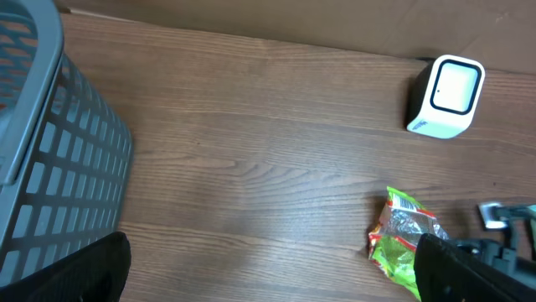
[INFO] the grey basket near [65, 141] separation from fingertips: 277 millimeters
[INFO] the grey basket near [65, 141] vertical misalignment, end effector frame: down: 39 millimeters
